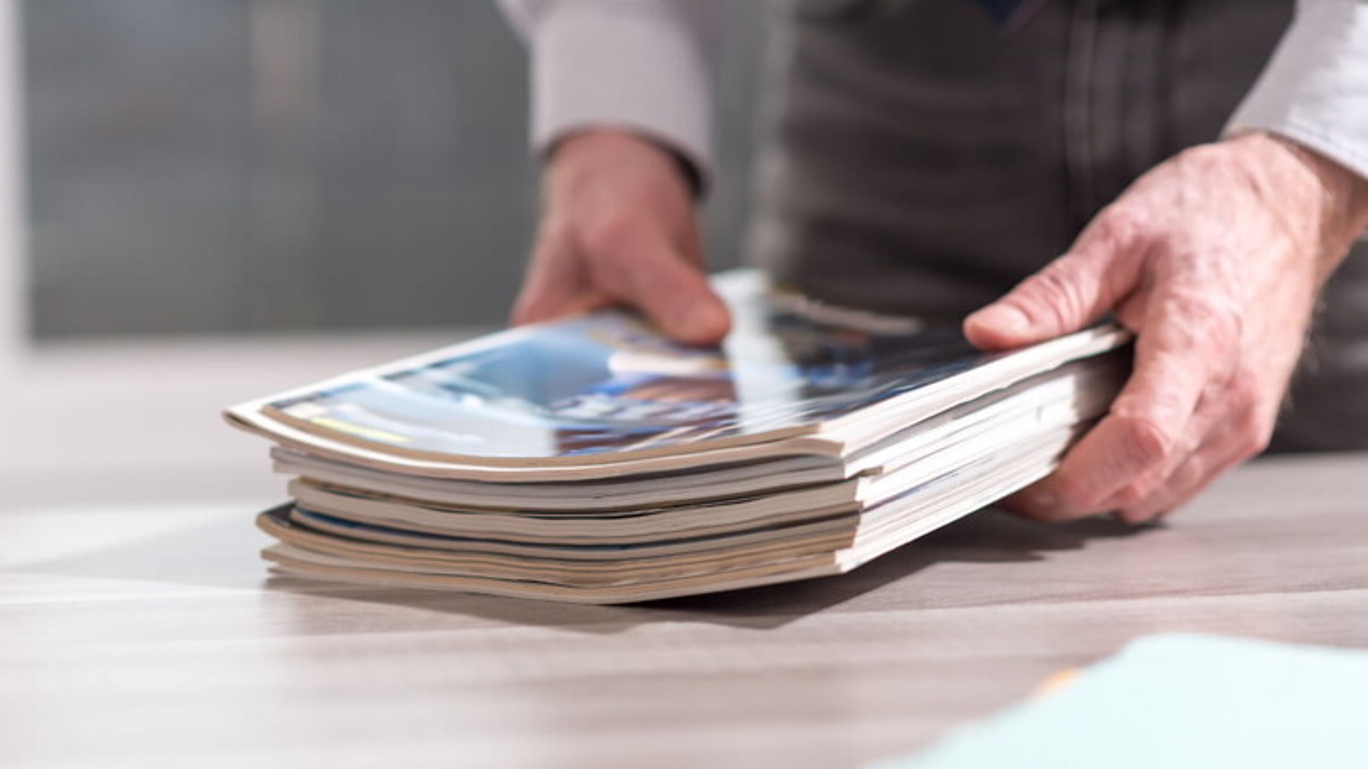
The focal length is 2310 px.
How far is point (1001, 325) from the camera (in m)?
0.864
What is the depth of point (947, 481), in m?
0.800
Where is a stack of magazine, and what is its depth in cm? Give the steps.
Position in the image: (666, 452)
Edges: (264, 517), (1117, 388)
Apparent size = √((1117 - 264)² + (517 - 388)²) = 863 px
Real size ≈ 30.0 cm
Distance from the camera = focal length · real size / apparent size = 2310 · 30.0 / 863 = 80.3 cm
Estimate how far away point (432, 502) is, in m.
0.799
